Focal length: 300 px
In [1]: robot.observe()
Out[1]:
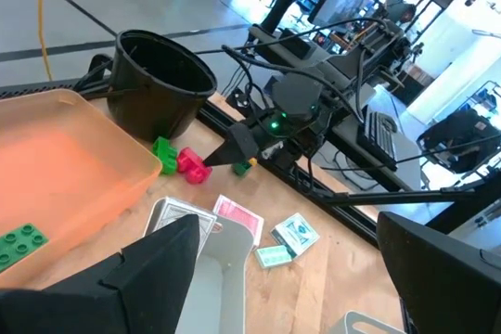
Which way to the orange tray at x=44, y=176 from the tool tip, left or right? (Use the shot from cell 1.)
Easy: left.
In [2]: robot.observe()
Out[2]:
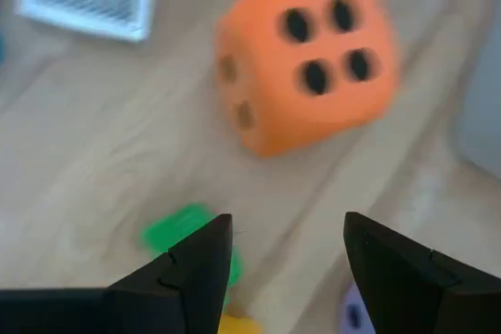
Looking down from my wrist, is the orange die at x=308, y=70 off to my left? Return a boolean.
false
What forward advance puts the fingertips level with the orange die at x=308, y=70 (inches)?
Approx. 1.9 inches.
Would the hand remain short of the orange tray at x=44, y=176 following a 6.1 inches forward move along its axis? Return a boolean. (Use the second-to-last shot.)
true
